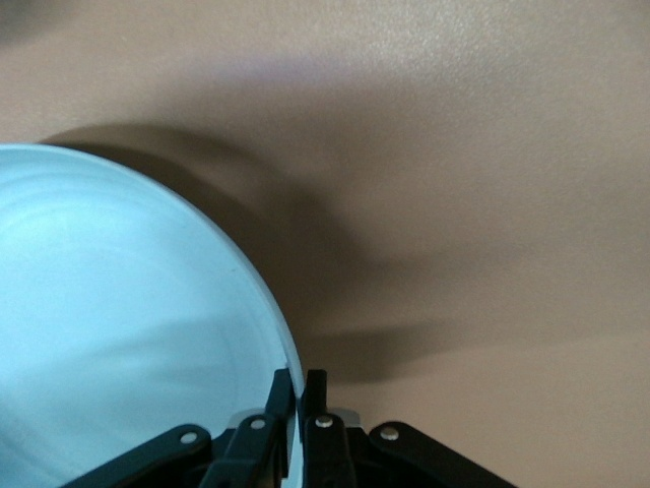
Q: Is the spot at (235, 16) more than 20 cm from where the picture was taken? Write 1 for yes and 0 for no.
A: 0
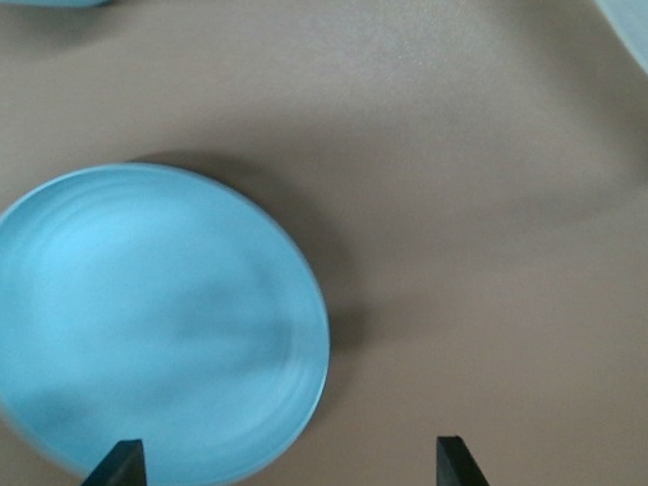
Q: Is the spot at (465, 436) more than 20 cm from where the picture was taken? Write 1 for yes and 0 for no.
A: 1
